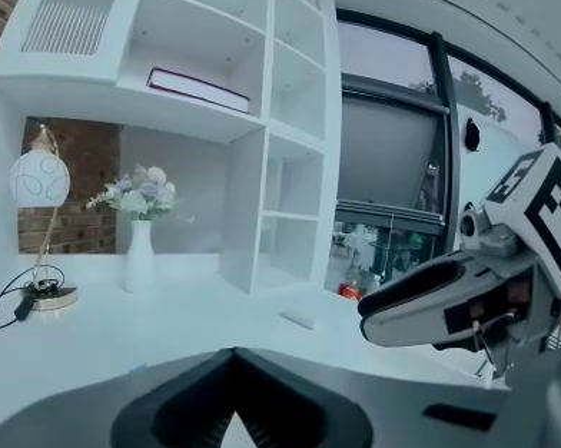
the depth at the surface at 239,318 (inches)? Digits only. 18.3
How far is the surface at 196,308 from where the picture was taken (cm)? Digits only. 46.9
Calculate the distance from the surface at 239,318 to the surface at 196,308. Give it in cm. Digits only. 10.9
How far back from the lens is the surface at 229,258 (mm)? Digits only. 716
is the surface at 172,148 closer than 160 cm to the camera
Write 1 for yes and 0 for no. 1
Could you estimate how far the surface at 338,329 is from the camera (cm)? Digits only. 48.0
